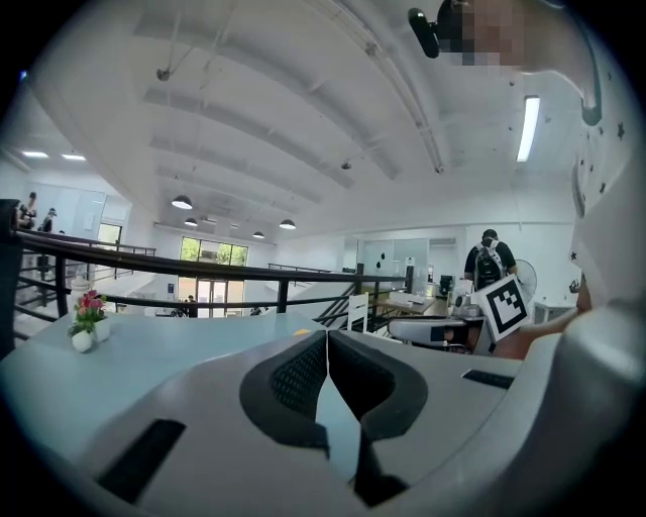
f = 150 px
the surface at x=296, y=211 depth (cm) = 656
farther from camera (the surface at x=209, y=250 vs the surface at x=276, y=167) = surface at x=209, y=250
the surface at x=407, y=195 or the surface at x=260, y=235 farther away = surface at x=260, y=235
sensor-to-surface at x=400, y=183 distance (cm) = 362
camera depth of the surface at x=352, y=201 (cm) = 472
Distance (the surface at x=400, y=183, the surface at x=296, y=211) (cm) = 440
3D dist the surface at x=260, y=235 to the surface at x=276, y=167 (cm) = 316
